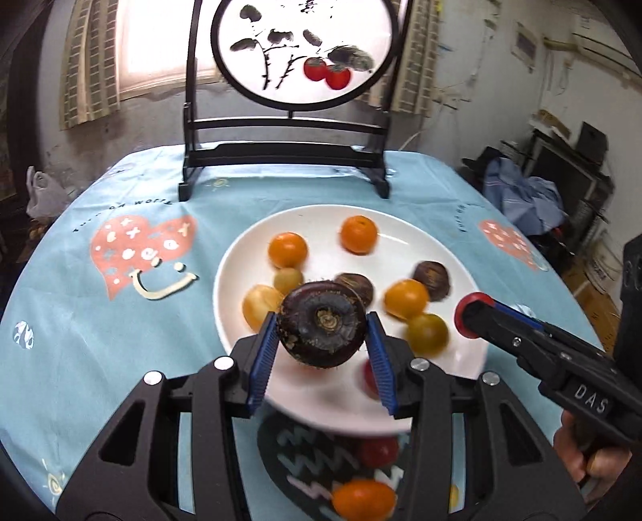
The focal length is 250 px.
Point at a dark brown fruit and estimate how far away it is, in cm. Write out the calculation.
Location: (322, 326)
Edges: (277, 329), (366, 320)
Size in the image = sqrt((366 - 277)**2 + (329 - 320)**2) = 89 px
Actual size ~ 4.1 cm
Depth = focal length * actual size / size in the image = 250 * 4.1 / 89 = 11.5 cm
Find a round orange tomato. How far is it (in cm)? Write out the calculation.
Location: (357, 234)
Edges: (352, 253), (364, 216)
Size in the image = sqrt((364 - 352)**2 + (253 - 216)**2) = 39 px
Actual size ~ 4.4 cm
Depth = focal length * actual size / size in the image = 250 * 4.4 / 39 = 28.2 cm
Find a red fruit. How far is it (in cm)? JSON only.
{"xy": [315, 69], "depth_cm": 31.3}
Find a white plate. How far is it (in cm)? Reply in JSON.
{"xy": [326, 400], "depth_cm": 15.5}
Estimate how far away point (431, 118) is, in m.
0.98
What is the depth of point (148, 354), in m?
0.16
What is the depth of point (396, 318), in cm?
22.3
